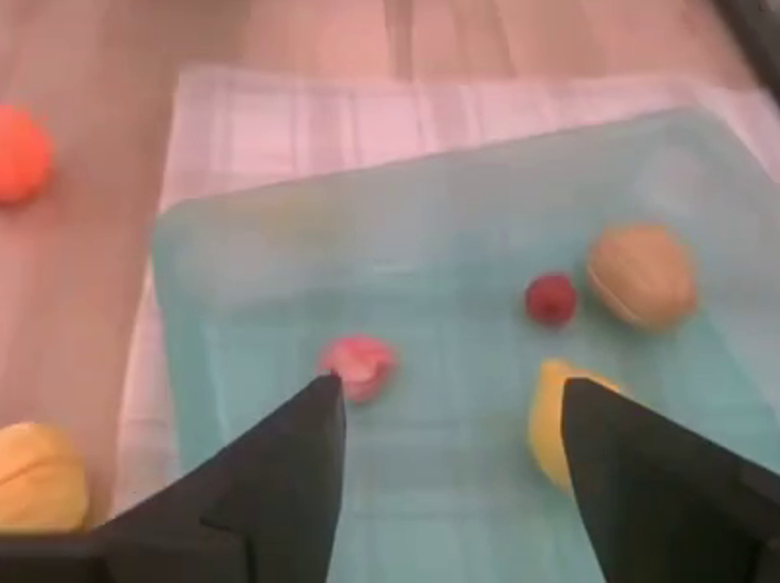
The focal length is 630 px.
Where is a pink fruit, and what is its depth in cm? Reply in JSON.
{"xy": [356, 356], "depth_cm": 26.5}
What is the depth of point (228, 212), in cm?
25.2
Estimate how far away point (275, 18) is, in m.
0.418
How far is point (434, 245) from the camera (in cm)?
31.3
